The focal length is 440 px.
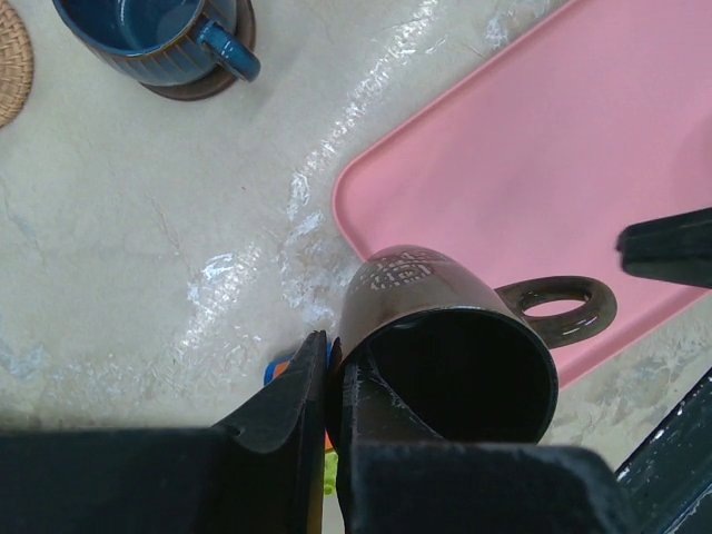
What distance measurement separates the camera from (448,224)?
0.984ft

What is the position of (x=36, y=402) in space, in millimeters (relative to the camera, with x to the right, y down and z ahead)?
(-242, 97, 317)

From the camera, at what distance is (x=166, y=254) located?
0.300 meters

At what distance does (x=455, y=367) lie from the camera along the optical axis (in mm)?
159

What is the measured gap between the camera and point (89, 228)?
295 millimetres

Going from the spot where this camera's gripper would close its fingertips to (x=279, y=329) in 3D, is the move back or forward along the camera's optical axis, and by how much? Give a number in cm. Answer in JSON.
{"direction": "forward", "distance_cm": 16.5}

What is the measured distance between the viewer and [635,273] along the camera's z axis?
0.073 meters

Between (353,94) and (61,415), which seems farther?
(61,415)

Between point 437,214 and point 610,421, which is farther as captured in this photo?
point 610,421

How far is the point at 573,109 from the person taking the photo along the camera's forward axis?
28.7cm

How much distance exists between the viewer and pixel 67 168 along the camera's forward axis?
0.940 feet

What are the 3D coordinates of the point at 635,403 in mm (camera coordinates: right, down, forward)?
(211, 103, 332)

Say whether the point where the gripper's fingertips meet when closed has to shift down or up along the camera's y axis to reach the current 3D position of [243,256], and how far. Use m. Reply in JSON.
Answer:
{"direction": "up", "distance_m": 0.034}

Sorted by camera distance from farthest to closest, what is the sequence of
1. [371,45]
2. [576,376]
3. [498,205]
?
[576,376]
[498,205]
[371,45]

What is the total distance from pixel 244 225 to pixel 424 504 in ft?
0.937

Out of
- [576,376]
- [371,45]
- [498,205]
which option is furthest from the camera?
[576,376]

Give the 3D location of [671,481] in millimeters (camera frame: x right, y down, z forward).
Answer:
(245, 167, 341)

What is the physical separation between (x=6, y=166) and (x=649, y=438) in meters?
0.507

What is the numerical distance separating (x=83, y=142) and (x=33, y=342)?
0.148 m

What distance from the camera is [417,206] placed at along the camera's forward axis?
0.297 m

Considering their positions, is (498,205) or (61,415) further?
(61,415)

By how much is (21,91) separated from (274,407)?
0.309 metres

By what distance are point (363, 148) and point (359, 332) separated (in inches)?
7.75

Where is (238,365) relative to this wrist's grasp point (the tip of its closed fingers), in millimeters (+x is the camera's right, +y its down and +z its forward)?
(-83, 45, 169)

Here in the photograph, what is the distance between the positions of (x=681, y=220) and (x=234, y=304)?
11.14 inches

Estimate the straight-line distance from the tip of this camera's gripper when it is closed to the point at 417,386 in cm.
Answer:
3.4

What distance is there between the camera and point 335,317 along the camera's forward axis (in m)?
0.313
